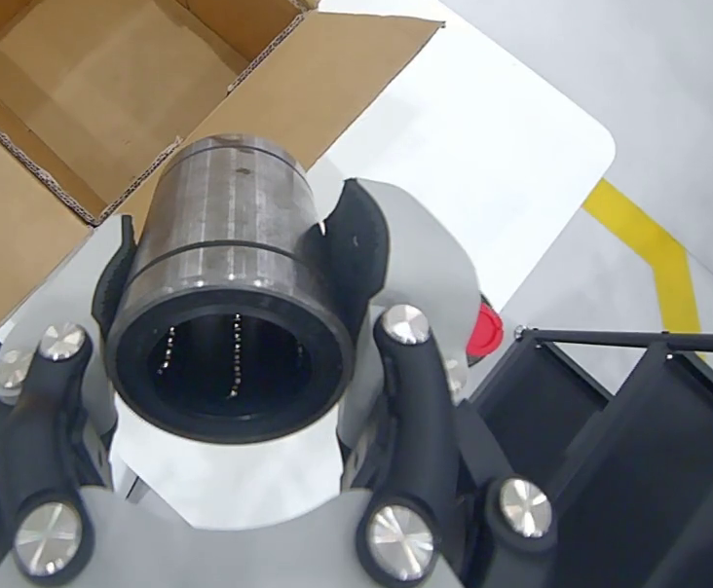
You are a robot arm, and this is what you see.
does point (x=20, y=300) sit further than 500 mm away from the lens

No

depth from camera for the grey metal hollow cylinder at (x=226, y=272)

85 mm

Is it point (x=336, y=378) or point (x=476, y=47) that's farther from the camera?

Point (x=476, y=47)

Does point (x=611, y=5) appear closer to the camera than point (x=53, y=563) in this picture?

No

